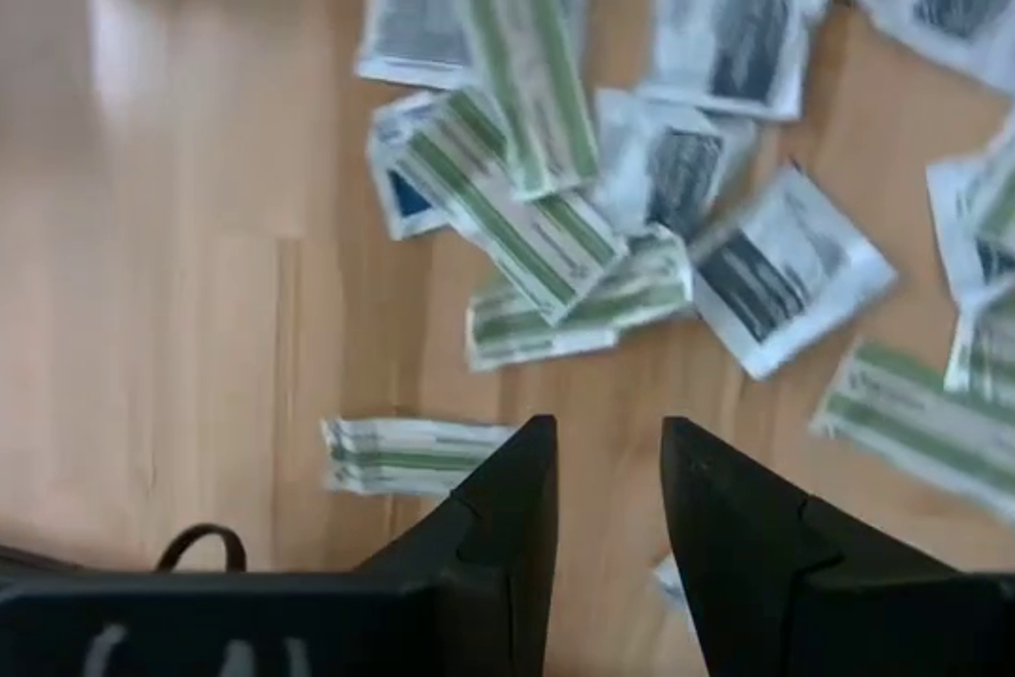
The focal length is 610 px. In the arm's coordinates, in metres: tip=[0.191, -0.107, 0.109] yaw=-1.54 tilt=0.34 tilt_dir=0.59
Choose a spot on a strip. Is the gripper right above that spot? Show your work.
Strip: pixel (412, 454)
Spot straight below the gripper: (644, 377)
Error right in the image ≈ -0.093 m
Error up in the image ≈ -0.033 m
Image right, in the arm's axes = (cos(yaw), sin(yaw)) = (cos(-1.54), sin(-1.54)) = (0.031, -1.000)
Image up, in the arm's axes = (-sin(yaw), cos(yaw)) = (1.000, 0.031)
Move = error right × image right + error up × image up = -0.093 × (0.031, -1.000) + (-0.033) × (1.000, 0.031) = (-0.036, 0.092) m
Goal = tip + move = (0.191, -0.107) + (-0.036, 0.092) = (0.155, -0.015) m
Length of the move = √((-0.036)² + 0.092²) = 0.099 m
Lined up (within 0.02 m)? 0.099 ≥ 0.02, so no
